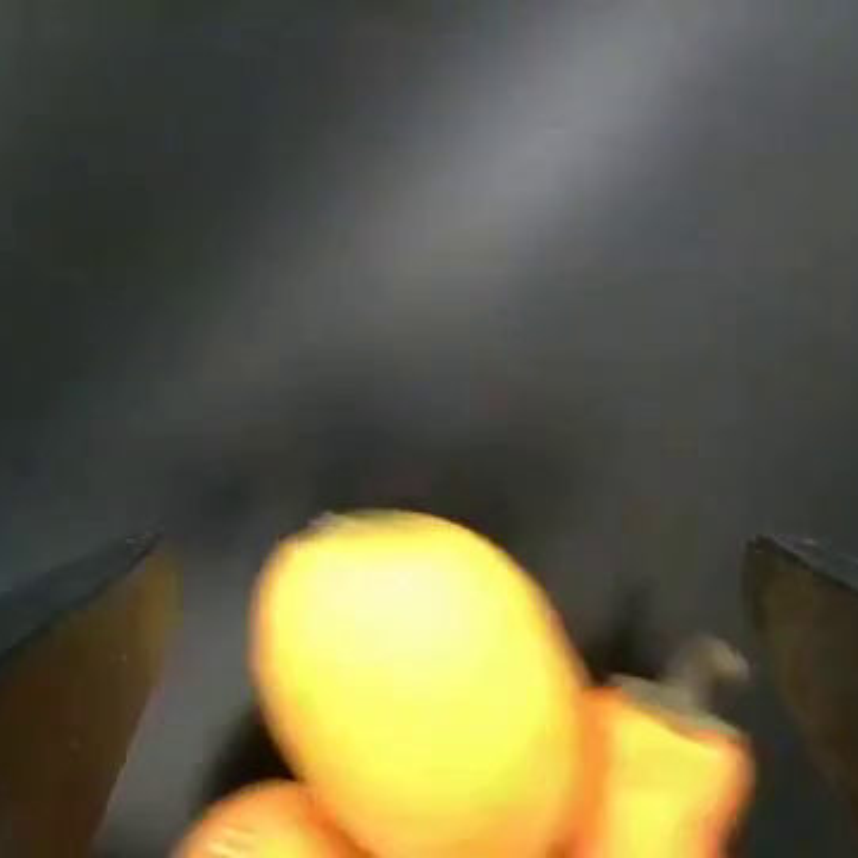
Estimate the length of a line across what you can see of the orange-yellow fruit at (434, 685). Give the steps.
Actual span ~ 6.4 cm
Edge pixels: (258, 685), (582, 685)
Span in the image = 582 - 258 = 324 px
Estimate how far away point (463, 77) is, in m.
0.173
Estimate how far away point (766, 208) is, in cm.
18.0
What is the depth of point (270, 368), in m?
0.178
